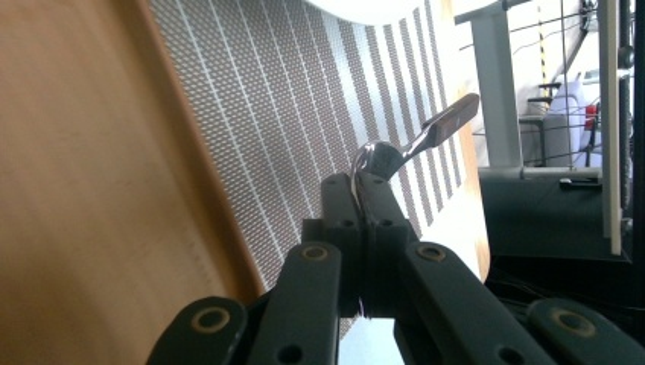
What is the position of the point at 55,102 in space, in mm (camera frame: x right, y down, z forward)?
(-68, -20, 84)

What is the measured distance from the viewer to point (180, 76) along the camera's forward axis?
0.110 metres

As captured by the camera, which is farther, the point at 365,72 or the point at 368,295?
the point at 365,72

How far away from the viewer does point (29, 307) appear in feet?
0.268

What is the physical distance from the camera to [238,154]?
12.8 cm

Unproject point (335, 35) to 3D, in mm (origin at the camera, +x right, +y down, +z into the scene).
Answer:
(7, -75, 168)

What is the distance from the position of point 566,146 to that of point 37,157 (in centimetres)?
371.4

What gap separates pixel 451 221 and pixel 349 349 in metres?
0.161

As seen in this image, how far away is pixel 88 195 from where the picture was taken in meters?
0.090

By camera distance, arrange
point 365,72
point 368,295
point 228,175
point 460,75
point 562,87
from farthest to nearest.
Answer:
1. point 562,87
2. point 460,75
3. point 365,72
4. point 228,175
5. point 368,295

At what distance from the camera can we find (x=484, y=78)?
7.264ft

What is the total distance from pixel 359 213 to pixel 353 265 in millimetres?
15

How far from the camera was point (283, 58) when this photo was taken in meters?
0.143

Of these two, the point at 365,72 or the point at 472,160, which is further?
the point at 472,160

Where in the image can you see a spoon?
[451,120]

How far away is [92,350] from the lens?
0.092m

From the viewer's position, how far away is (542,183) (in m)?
2.434

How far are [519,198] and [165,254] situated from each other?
2809 mm
